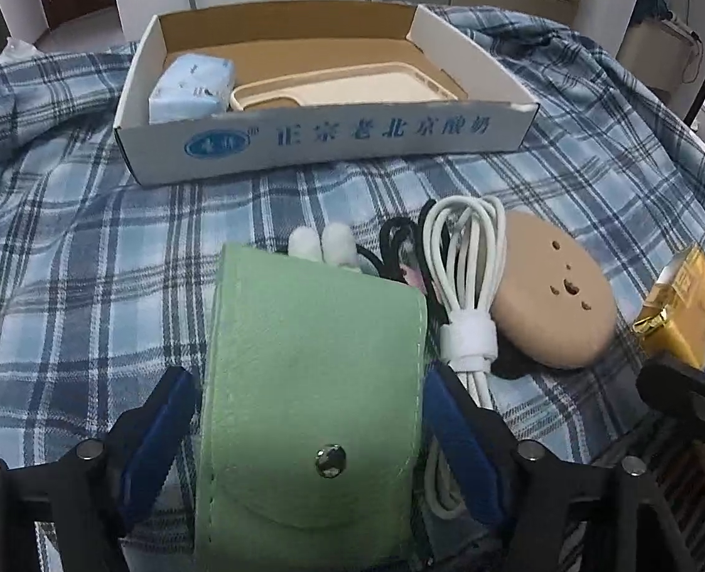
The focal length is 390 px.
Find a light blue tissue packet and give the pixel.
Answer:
(190, 89)

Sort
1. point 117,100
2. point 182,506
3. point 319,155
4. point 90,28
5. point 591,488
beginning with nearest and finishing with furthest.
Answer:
point 591,488, point 182,506, point 319,155, point 117,100, point 90,28

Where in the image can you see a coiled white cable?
(466, 286)

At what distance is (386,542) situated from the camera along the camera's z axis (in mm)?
95

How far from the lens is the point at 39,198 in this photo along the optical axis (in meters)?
0.165

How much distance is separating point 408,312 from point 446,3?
3.654 feet

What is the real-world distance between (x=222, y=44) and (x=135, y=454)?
32.5 cm

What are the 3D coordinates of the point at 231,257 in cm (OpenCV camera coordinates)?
(-3.7, -0.9, 11.3)

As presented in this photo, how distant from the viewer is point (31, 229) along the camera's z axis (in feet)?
0.509

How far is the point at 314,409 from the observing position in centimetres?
9.9

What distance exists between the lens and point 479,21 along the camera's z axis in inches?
12.57

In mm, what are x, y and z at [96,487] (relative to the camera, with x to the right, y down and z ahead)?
(-50, 42, 57)

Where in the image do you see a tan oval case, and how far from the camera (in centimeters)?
[554, 299], 14.4 centimeters

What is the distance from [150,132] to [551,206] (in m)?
0.221

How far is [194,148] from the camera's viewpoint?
16.4 cm

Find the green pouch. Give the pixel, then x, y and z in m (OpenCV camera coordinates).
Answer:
(309, 406), at (-0.011, 0.032, 0.099)

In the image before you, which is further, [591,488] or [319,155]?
[319,155]

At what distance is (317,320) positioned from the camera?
4.35 inches

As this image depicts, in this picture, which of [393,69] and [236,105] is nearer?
[236,105]

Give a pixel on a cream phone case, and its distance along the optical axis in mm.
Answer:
(347,89), 243 mm

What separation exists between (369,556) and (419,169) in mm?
186

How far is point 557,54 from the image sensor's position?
0.305 metres

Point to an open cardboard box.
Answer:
(328, 142)
